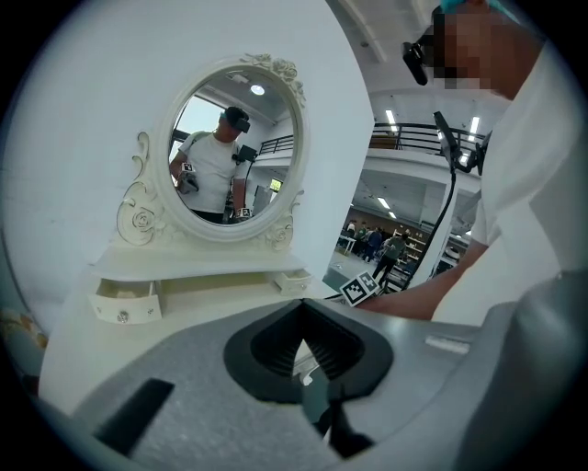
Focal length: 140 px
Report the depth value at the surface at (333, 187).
~89cm
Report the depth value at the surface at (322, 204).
~86cm
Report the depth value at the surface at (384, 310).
~29cm
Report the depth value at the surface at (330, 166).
~79cm
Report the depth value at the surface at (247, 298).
~44cm
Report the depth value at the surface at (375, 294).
~34cm
